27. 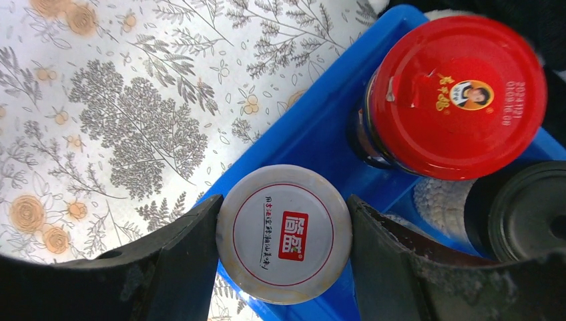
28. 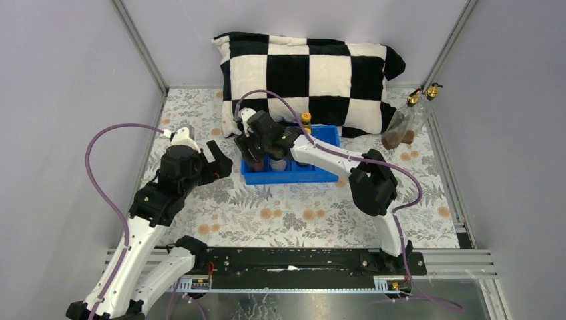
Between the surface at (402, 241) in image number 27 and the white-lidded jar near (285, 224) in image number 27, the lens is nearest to the surface at (402, 241) in image number 27.
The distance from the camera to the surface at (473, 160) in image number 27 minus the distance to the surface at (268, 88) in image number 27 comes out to -0.15 m.
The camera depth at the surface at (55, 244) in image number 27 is 0.29 m.
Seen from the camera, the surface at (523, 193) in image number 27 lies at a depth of 0.13 m.
